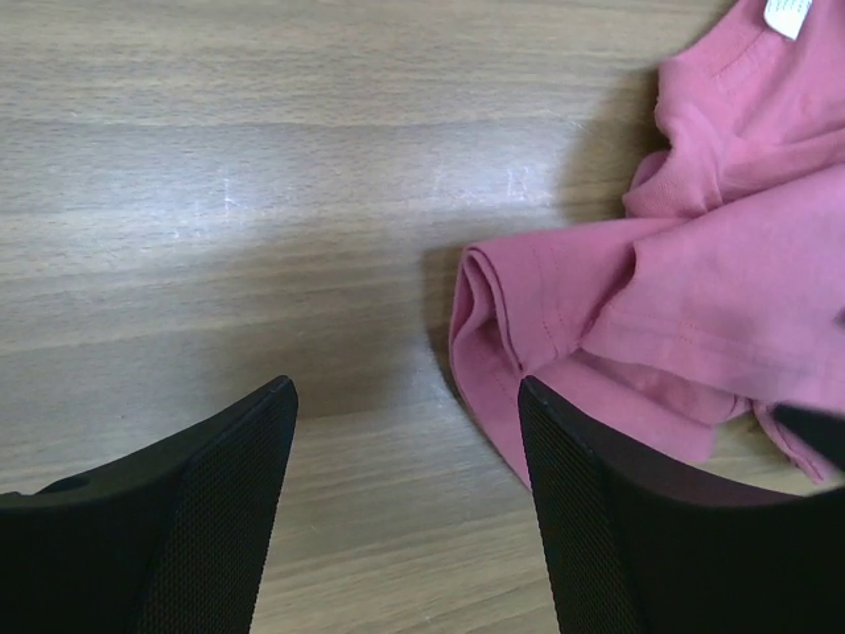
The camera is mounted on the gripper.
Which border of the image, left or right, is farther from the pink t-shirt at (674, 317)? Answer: left
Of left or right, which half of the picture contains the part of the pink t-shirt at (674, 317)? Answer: right
